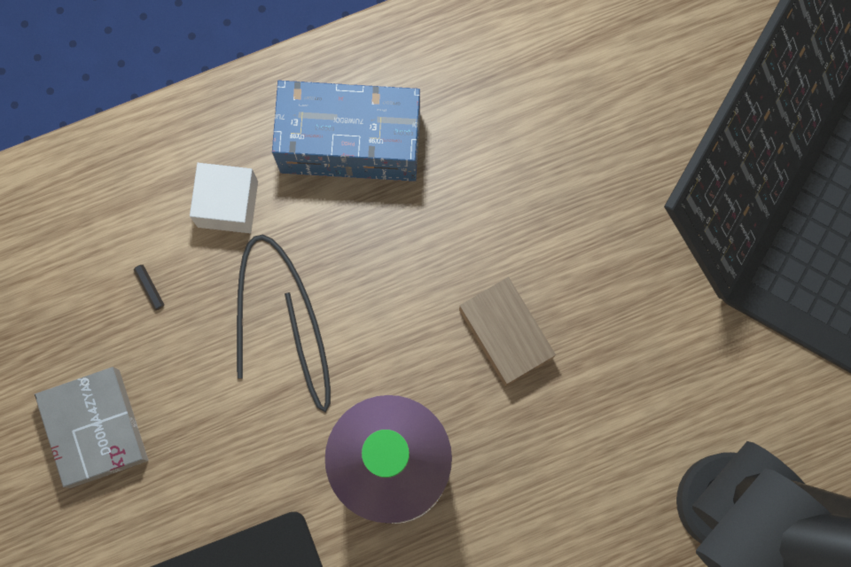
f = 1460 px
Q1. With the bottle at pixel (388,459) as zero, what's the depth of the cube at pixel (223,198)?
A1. 0.30 meters.

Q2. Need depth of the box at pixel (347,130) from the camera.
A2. 1.21 meters.

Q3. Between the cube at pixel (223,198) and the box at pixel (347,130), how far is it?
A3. 0.12 meters.

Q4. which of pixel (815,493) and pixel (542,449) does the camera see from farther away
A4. Pixel (542,449).

